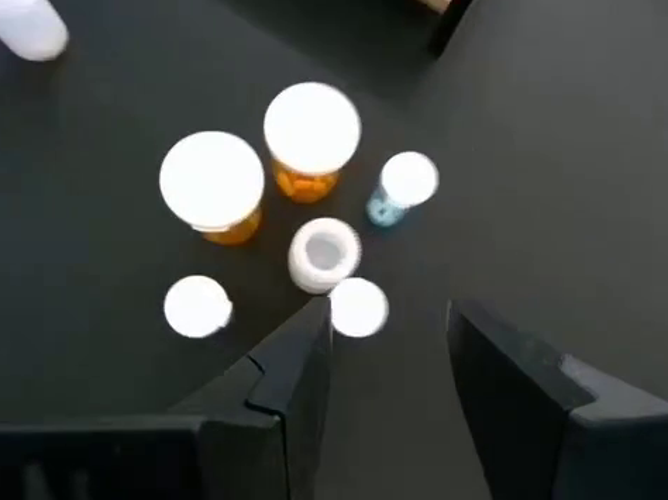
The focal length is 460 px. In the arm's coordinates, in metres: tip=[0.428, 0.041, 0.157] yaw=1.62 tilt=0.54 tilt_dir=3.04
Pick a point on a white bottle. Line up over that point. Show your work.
White bottle: at (19, 14)
Going straight down, the gripper lands at: (361, 326)
Offset right in the image ≈ -0.179 m
Offset up in the image ≈ 0.160 m
Image right, in the arm's axes = (cos(yaw), sin(yaw)) = (cos(1.62), sin(1.62)) = (-0.049, 0.999)
Image up, in the arm's axes = (-sin(yaw), cos(yaw)) = (-0.999, -0.049)
Move = offset right × image right + offset up × image up = -0.179 × (-0.049, 0.999) + 0.160 × (-0.999, -0.049) = (-0.151, -0.187) m
New position = tip + move = (0.428, 0.041) + (-0.151, -0.187) = (0.277, -0.146) m
Length of the move = √((-0.151)² + (-0.187)²) = 0.240 m
Already lined up (within 0.02 m)? 0.240 ≥ 0.02, so no
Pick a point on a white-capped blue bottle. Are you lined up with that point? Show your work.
White-capped blue bottle: at (407, 183)
Going straight down, the gripper lands at: (361, 326)
Offset right in the image ≈ 0.022 m
Offset up in the image ≈ 0.069 m
Image right, in the arm's axes = (cos(yaw), sin(yaw)) = (cos(1.62), sin(1.62)) = (-0.049, 0.999)
Image up, in the arm's axes = (-sin(yaw), cos(yaw)) = (-0.999, -0.049)
Move = offset right × image right + offset up × image up = 0.022 × (-0.049, 0.999) + 0.069 × (-0.999, -0.049) = (-0.070, 0.019) m
New position = tip + move = (0.428, 0.041) + (-0.070, 0.019) = (0.358, 0.060) m
Length of the move = √((-0.070)² + 0.019²) = 0.073 m
Lined up (within 0.02 m)? 0.073 ≥ 0.02, so no
